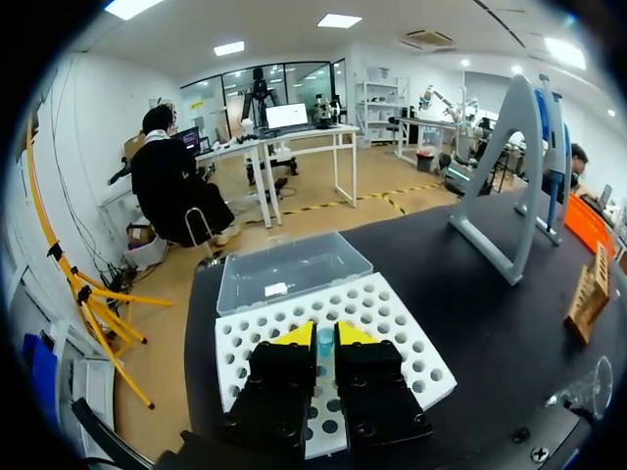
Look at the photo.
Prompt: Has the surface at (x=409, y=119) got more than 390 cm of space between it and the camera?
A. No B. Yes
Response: A

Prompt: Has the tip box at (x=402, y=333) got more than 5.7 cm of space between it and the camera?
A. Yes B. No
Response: A

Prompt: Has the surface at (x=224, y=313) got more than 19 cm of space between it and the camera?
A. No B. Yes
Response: A

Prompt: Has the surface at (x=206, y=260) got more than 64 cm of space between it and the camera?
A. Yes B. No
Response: A

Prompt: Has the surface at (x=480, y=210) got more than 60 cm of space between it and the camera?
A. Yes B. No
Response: B

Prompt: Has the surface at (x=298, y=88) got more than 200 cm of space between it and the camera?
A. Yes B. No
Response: A

